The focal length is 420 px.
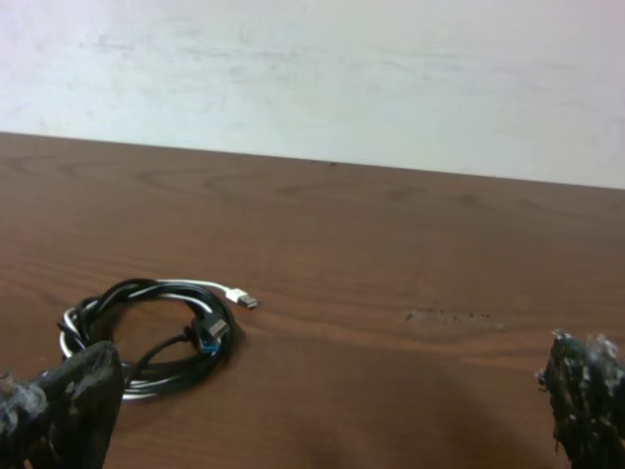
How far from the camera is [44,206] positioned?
0.493 m

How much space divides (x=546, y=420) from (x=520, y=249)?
20.8cm

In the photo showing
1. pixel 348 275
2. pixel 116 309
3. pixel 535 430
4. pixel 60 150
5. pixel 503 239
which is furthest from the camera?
pixel 60 150

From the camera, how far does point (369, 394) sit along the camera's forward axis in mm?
286

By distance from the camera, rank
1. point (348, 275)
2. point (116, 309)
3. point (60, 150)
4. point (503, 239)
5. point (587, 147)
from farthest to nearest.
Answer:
point (60, 150), point (587, 147), point (503, 239), point (348, 275), point (116, 309)

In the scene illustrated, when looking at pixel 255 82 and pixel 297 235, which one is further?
pixel 255 82

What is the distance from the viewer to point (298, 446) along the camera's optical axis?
25.5 cm

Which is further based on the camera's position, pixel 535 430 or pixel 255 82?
pixel 255 82

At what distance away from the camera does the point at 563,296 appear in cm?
37.3

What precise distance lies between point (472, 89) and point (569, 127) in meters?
0.139

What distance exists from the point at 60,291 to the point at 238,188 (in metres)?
0.238

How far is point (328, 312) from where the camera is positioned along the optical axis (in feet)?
1.158

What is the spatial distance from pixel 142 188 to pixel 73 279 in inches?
7.18

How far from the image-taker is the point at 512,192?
54.8cm

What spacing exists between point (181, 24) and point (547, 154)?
520 millimetres

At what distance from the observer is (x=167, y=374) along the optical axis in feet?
0.934

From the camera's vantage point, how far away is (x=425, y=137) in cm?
57.8

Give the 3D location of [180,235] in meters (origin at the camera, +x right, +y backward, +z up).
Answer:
(-0.138, -0.448, -0.001)

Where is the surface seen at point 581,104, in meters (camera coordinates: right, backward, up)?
(0.342, -0.522, 0.165)

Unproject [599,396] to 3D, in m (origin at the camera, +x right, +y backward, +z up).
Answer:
(0.051, -0.073, -0.029)

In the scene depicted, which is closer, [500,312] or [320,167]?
[500,312]

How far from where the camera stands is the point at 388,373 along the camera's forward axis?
300mm

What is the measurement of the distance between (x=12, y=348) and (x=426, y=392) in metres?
0.301
